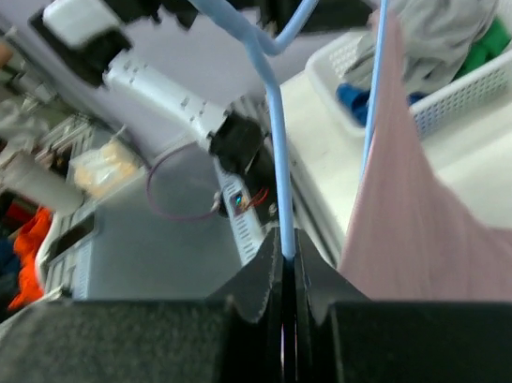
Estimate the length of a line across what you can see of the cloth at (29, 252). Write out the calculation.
Physical size ≈ 25.5 cm
Opposite edges: (24, 305), (34, 216)
Apparent size = √((34 - 24)² + (305 - 216)²) = 90 px
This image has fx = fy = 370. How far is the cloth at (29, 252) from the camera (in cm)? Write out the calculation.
Depth = focal length × physical size / apparent size = 370 × 25.5 / 90 = 104.8 cm
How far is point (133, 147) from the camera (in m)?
0.873
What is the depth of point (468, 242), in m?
0.445
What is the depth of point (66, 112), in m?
0.780
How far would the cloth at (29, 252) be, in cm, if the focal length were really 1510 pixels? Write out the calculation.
Depth = focal length × physical size / apparent size = 1510 × 25.5 / 90 = 427.8 cm
